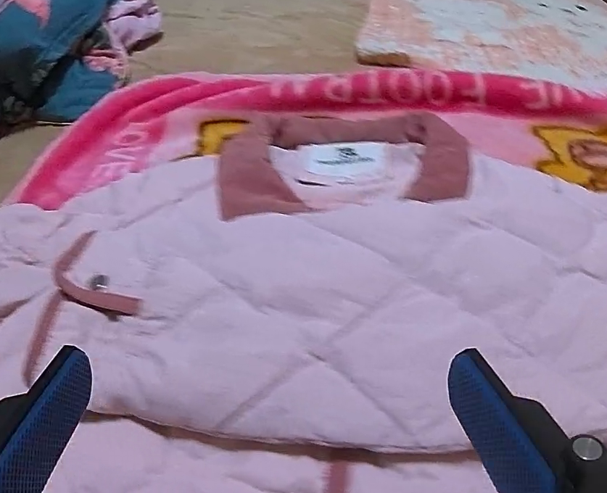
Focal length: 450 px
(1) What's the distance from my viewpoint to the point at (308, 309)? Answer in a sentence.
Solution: The camera sees the point at (308, 309) at a depth of 0.257 metres.
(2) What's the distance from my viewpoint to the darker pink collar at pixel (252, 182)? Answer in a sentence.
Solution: The camera sees the darker pink collar at pixel (252, 182) at a depth of 0.378 metres.
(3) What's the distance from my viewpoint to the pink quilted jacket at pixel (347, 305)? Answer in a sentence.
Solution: The camera sees the pink quilted jacket at pixel (347, 305) at a depth of 0.257 metres.
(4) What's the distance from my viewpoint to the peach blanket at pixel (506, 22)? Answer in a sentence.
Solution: The camera sees the peach blanket at pixel (506, 22) at a depth of 0.777 metres.
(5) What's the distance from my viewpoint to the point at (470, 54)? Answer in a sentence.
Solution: The camera sees the point at (470, 54) at a depth of 0.646 metres.
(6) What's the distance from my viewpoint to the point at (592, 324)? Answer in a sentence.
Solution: The camera sees the point at (592, 324) at a depth of 0.226 metres.
